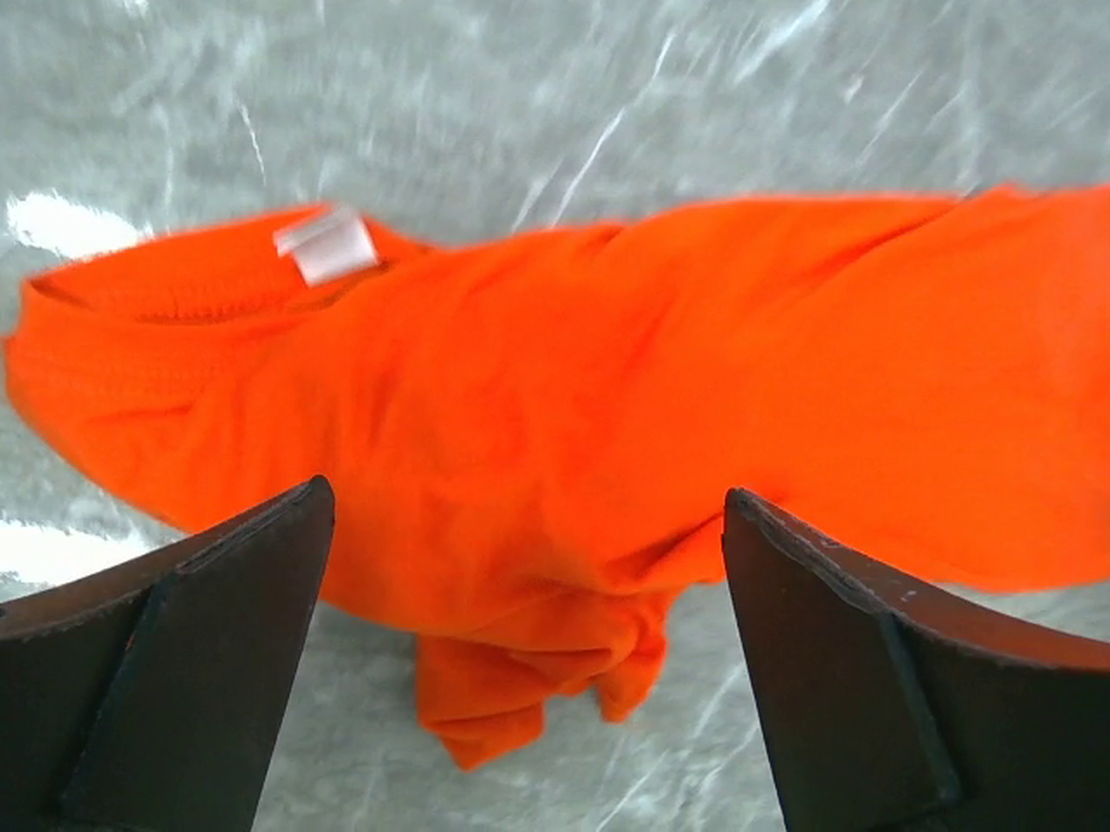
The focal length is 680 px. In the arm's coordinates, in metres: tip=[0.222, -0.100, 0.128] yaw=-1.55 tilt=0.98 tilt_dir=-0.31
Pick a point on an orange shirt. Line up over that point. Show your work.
Orange shirt: at (529, 411)
Spot straight below the gripper: (415, 474)
Gap right in the picture ≈ 0.044 m
Gap up in the picture ≈ 0.023 m
Picture right, in the arm's axes = (cos(yaw), sin(yaw)) = (cos(-1.55), sin(-1.55)) = (0.021, -1.000)
Picture up, in the arm's axes = (-sin(yaw), cos(yaw)) = (1.000, 0.021)
Move = gap right × picture right + gap up × picture up = 0.044 × (0.021, -1.000) + 0.023 × (1.000, 0.021) = (0.024, -0.044) m
Goal = tip + move = (0.222, -0.100) + (0.024, -0.044) = (0.246, -0.144) m
Distance to move = √(0.024² + (-0.044)²) = 0.050 m
Lined up before moving (within 0.02 m)? 0.050 ≥ 0.02, so no
